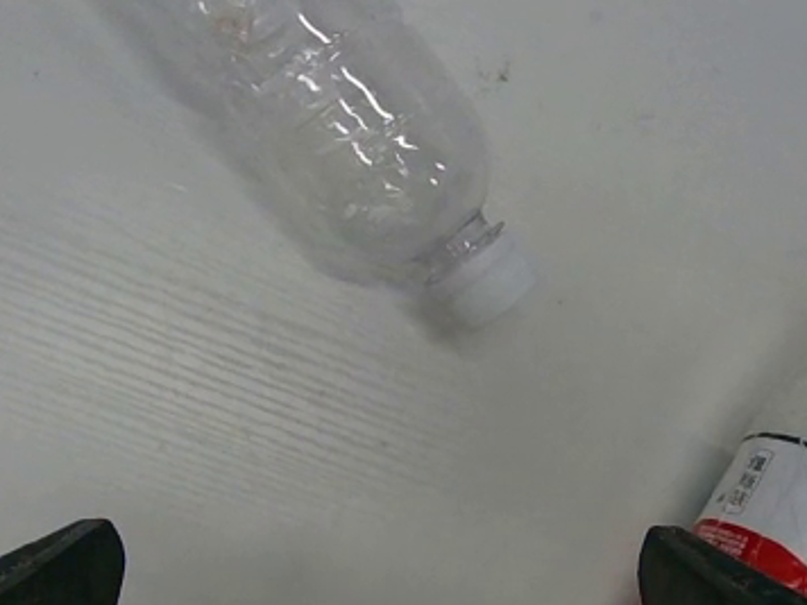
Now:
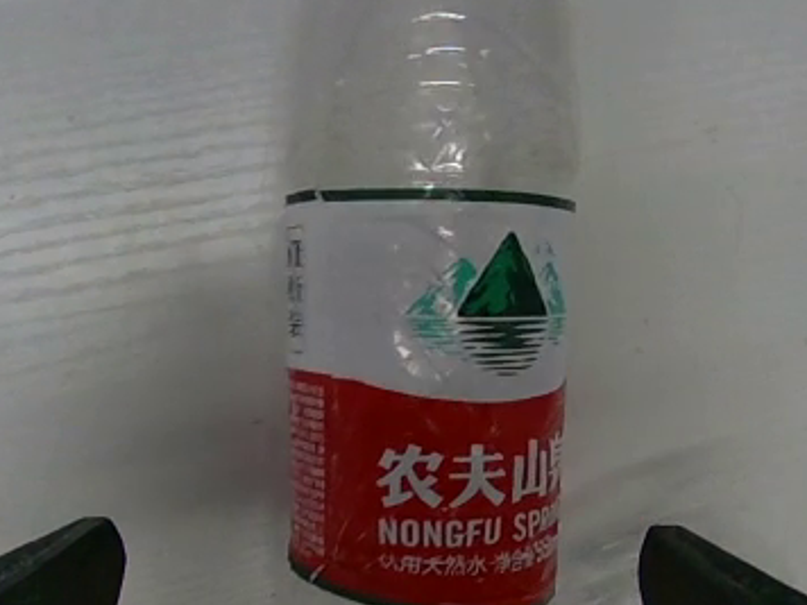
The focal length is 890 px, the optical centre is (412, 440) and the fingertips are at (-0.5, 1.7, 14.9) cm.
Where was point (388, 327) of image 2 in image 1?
out of view
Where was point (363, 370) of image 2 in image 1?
[786, 541]
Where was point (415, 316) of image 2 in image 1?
out of view
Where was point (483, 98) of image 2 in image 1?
out of view
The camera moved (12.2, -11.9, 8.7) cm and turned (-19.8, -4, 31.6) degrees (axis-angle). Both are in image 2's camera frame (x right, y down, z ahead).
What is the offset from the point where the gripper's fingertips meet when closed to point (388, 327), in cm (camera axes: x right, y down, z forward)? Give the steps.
In image 1: out of view, so can't triangulate
Depth by eye ≈ 16.9 cm
Right of the camera = (x - centre x) * depth / focal length = (388 - 412) * 16.9 / 890 = -0.5 cm
Down from the camera = (y - centre y) * depth / focal length = (327 - 440) * 16.9 / 890 = -2.1 cm
From the fingertips = (right, down, depth) - fingertips = (-0.5, -2.1, 16.9) - (-0.5, 1.7, 14.9) = (0.0, -3.8, 2.0) cm
Would closing now pinch that exact spot? no
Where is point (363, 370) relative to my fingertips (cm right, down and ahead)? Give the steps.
In image 1: (786, 541)
Lens distortion: small
Without the rotation = (786, 541) rotated by (19.8, 4, -31.6) degrees = (794, -11)
Parallax in x = 794 - 363 = 431 px
Pixels from centre = 794 - 412 = 382 px
Depth = (focal length * move right - pixels from centre * move ahead) / parallax = (890 * 12.2 - 382 * 8.7) / 431 = (10858 - 3323.4) / 431 = 7534.6 / 431 = 17.5 cm
Right of the camera = (x - centre x) * depth / focal length = (363 - 412) * 17.5 / 890 = -1.0 cm
Down from the camera = (y - centre y) * depth / focal length = (370 - 440) * 17.5 / 890 = -1.4 cm
From the fingertips = (right, down, depth) - fingertips = (-1.0, -1.4, 17.5) - (-0.5, 1.7, 14.9) = (-0.5, -3.1, 2.6) cm
Would closing now pinch that exact spot? no
